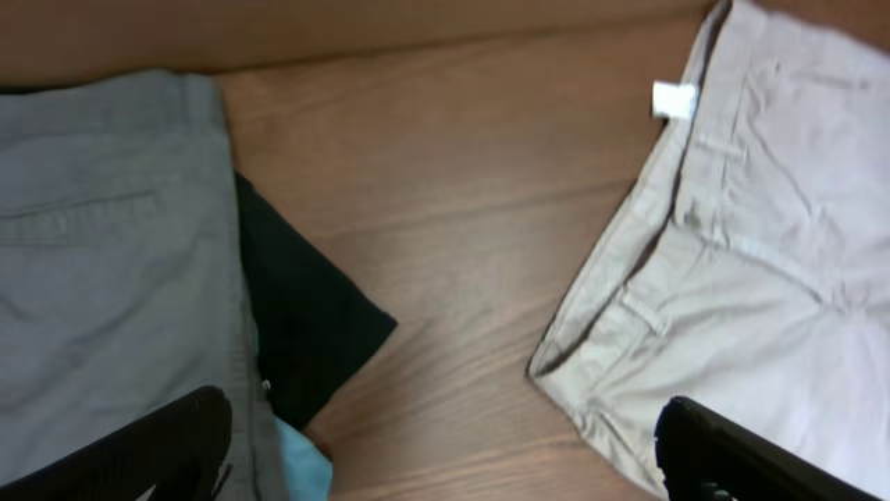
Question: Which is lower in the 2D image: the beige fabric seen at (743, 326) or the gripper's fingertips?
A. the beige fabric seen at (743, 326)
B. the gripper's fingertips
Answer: B

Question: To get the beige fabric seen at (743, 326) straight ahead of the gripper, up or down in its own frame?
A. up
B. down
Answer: B

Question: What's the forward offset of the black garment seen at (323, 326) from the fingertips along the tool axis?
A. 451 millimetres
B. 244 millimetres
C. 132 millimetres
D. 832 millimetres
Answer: B

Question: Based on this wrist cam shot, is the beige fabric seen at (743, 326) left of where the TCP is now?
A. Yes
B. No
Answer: B

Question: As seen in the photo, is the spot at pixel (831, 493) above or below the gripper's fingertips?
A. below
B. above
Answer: A

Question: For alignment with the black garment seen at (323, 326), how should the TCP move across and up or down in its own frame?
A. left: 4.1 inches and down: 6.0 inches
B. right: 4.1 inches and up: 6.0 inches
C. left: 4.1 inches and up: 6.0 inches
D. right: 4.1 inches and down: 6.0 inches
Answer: A

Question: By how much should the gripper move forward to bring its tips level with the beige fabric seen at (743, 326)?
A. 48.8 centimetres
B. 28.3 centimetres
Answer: B

